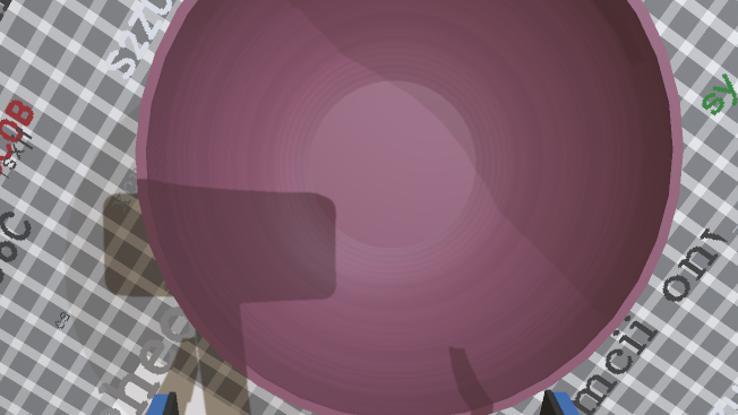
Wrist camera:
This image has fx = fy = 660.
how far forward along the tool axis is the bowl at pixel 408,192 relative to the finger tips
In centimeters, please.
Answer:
The bowl at pixel 408,192 is 11.1 centimeters ahead.
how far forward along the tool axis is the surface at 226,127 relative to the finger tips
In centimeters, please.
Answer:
The surface at 226,127 is 10.4 centimeters ahead.
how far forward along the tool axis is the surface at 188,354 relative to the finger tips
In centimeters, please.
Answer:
The surface at 188,354 is 9.6 centimeters ahead.
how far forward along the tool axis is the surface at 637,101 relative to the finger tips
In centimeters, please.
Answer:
The surface at 637,101 is 7.8 centimeters ahead.
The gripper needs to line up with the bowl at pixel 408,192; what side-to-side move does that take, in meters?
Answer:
That's 0.024 meters to the right.
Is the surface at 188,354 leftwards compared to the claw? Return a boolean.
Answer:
true
